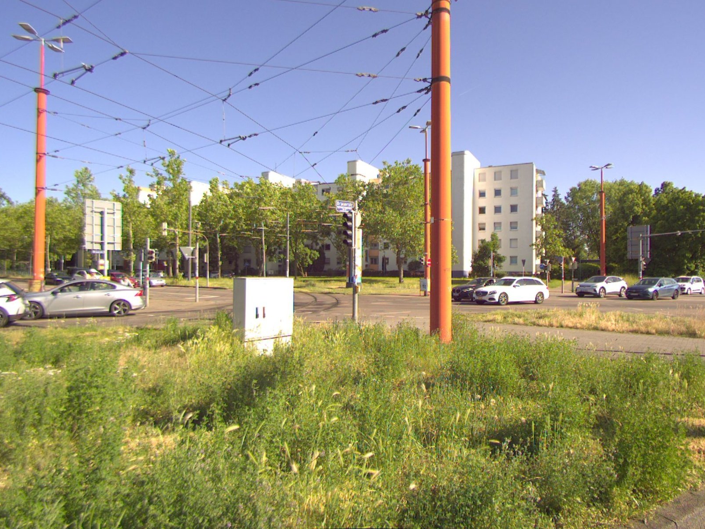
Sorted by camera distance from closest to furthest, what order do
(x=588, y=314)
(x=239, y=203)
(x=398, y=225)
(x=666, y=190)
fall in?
(x=588, y=314), (x=398, y=225), (x=239, y=203), (x=666, y=190)

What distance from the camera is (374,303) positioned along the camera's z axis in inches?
831

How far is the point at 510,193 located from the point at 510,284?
53.6 metres

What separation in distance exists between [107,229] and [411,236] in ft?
122

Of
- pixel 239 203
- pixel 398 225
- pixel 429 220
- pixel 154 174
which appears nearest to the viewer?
pixel 429 220

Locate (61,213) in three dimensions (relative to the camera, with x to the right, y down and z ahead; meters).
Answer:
(-42.50, -7.19, 65.26)

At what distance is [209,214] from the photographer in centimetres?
6166

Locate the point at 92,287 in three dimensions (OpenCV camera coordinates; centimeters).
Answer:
(-988, 85, 1693)

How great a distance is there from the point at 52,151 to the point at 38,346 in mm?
18978

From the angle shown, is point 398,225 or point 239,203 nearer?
point 398,225

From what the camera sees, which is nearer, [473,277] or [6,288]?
[6,288]

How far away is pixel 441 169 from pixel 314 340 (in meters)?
4.25

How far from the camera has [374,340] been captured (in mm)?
8338

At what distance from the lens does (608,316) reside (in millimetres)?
12584

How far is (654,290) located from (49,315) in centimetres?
3313

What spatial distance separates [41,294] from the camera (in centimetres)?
1342

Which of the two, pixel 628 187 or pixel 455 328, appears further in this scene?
pixel 628 187

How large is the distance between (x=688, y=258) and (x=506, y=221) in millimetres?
25784

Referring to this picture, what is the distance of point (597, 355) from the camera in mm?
6799

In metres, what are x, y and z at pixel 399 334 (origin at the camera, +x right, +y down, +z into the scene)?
(0.88, 1.24, 7.94)

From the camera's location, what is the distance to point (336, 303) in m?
22.2

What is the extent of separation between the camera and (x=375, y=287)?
38.2m

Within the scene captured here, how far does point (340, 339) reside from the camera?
25.3ft
